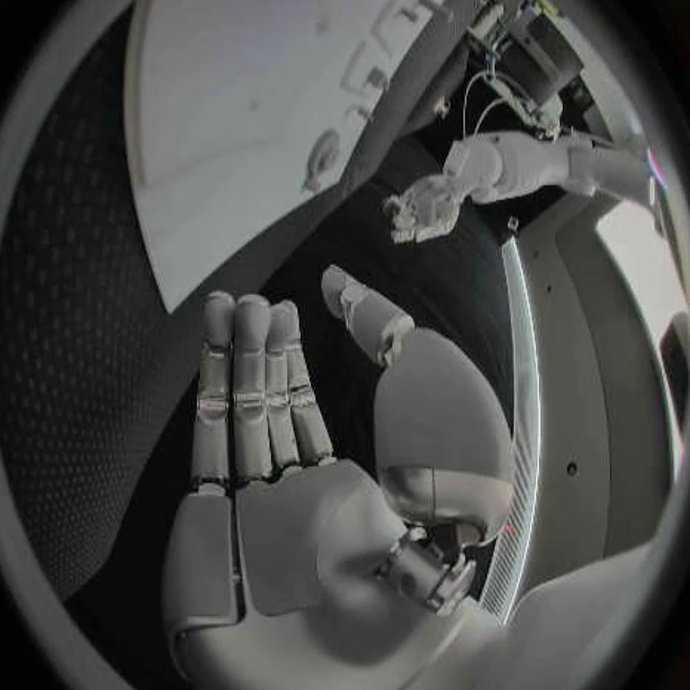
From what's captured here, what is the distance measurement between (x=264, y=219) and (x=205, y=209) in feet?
0.342

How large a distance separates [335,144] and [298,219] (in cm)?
13.5

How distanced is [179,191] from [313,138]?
166 millimetres

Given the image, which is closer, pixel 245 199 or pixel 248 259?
pixel 245 199

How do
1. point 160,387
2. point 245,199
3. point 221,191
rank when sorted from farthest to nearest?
point 160,387 → point 245,199 → point 221,191

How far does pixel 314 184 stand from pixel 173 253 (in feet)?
0.683

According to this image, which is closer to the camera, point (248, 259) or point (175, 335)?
point (175, 335)

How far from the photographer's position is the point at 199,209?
0.373 feet

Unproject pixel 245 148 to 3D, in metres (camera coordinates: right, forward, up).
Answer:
(-0.078, 0.116, 0.125)

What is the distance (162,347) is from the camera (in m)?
0.162

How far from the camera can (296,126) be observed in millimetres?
147

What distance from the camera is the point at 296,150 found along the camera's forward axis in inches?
6.95

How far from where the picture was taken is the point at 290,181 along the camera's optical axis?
0.211 meters

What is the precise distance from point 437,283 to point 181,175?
3.719ft

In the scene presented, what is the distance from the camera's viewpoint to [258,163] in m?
0.141

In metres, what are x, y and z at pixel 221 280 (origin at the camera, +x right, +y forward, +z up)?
(-0.154, 0.215, 0.065)

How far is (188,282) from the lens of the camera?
14.9cm

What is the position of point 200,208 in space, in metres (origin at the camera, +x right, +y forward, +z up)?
(-0.109, 0.114, 0.085)

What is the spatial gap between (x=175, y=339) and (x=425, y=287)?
1.044m

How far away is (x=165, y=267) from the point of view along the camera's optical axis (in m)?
0.110

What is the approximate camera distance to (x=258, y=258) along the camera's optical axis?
0.279m

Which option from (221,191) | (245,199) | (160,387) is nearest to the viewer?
(221,191)
